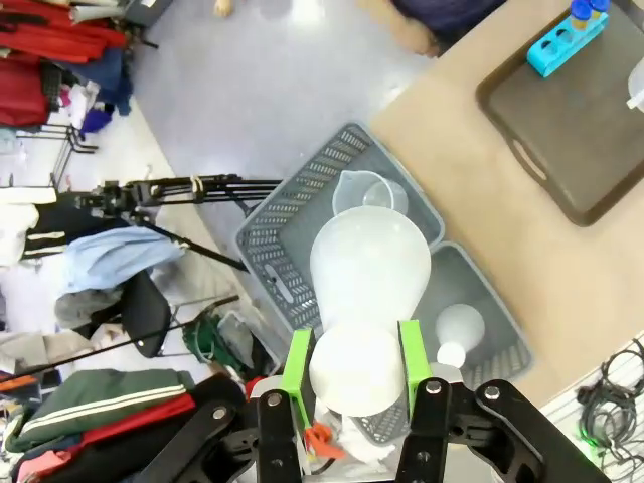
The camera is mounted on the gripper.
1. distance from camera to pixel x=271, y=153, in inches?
Roughly 70.9 inches.
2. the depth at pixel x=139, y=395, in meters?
It's about 1.104 meters away.
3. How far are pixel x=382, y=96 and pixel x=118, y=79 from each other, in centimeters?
I get 184.3 centimeters.
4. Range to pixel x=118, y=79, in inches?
I'd say 81.3 inches.
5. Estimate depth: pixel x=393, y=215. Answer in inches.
Maybe 9.1 inches.
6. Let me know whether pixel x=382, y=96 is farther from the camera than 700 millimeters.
Yes
